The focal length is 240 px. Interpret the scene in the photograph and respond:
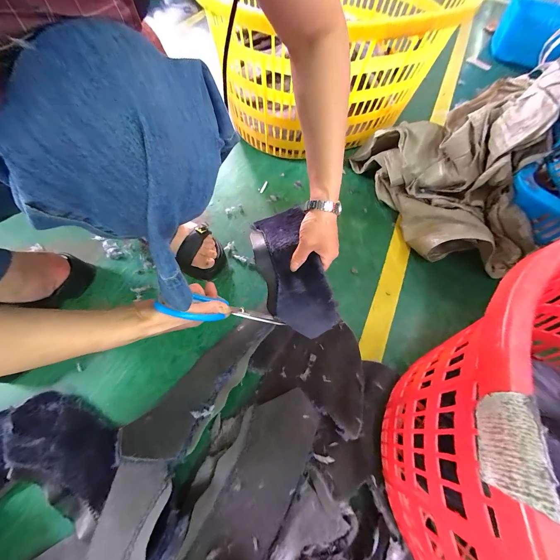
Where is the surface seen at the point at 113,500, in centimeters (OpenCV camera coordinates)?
(-22.4, 29.5, 32.7)

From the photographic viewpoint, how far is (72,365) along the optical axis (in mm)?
418

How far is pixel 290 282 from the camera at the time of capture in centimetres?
37.8

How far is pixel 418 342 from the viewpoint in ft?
1.530

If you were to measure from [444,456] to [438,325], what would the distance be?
0.322 m

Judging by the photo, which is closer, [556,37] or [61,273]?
[61,273]

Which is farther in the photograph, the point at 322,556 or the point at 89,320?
the point at 322,556

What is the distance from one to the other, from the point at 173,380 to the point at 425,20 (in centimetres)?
107.1

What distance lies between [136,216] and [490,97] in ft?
2.542

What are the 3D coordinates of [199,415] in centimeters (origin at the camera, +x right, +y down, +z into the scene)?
(-11.8, 19.8, 35.7)

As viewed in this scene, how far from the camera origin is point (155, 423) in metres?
0.354

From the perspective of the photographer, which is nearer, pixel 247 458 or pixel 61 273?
pixel 247 458

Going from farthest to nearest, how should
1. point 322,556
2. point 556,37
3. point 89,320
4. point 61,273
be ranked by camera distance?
point 556,37, point 61,273, point 322,556, point 89,320

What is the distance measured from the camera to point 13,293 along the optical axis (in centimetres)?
36.5

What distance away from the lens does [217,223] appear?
22.31 inches

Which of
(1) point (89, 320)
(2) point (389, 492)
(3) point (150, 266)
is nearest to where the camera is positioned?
(1) point (89, 320)

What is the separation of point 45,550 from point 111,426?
0.146 meters

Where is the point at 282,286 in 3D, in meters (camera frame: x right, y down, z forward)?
(0.004, 0.009, 0.381)

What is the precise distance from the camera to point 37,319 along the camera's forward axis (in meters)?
0.231

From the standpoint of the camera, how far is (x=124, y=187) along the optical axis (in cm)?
15.5

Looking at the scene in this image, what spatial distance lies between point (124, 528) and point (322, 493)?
248 mm

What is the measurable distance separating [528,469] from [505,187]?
1.852 feet

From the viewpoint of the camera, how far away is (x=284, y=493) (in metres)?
0.328
